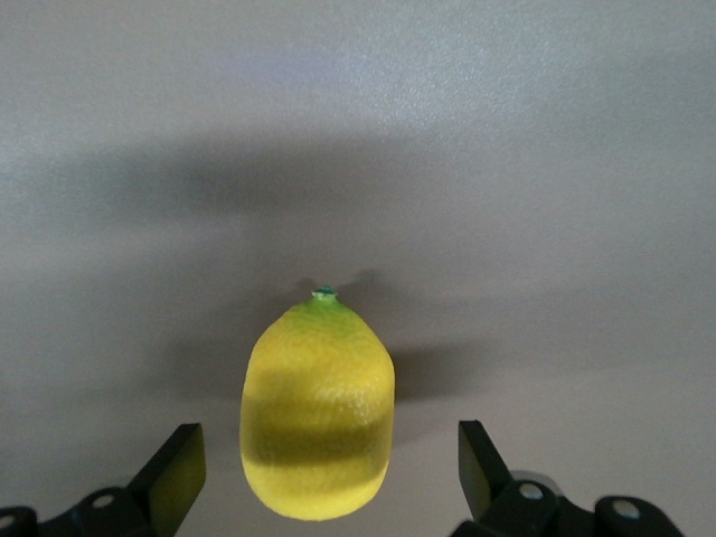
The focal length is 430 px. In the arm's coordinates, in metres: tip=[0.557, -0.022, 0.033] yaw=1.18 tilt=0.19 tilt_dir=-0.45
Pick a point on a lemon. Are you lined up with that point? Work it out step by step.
Lemon: at (318, 406)
Going straight down, the gripper lands at: (332, 427)
Error right in the picture ≈ -0.004 m
Error up in the picture ≈ 0.020 m
Picture right, in the arm's axes = (cos(yaw), sin(yaw)) = (cos(1.18), sin(1.18)) = (0.381, 0.925)
Picture up, in the arm's axes = (-sin(yaw), cos(yaw)) = (-0.925, 0.381)
Move = error right · picture right + error up · picture up = -0.004 · (0.381, 0.925) + 0.020 · (-0.925, 0.381) = (-0.020, 0.004) m
Target = tip + move = (0.557, -0.022) + (-0.020, 0.004) = (0.537, -0.018) m
Distance to move = √((-0.020)² + 0.004²) = 0.02040 m
Lined up (within 0.02 m)? 0.02040 ≥ 0.02, so no
